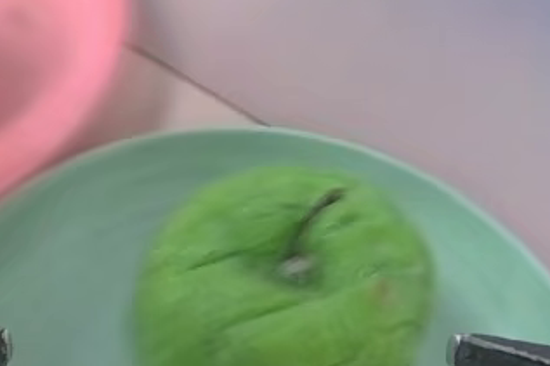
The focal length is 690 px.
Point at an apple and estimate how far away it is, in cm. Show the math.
Position in the image: (283, 313)
Opposite edges: (133, 308), (424, 328)
Size in the image = √((424 - 133)² + (328 - 308)²) = 292 px
Physical size ≈ 6.5 cm
Distance = focal length × physical size / size in the image = 690 × 6.5 / 292 = 15.4 cm
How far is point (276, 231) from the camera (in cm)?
15.7
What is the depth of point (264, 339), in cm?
14.2
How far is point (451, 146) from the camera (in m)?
0.259
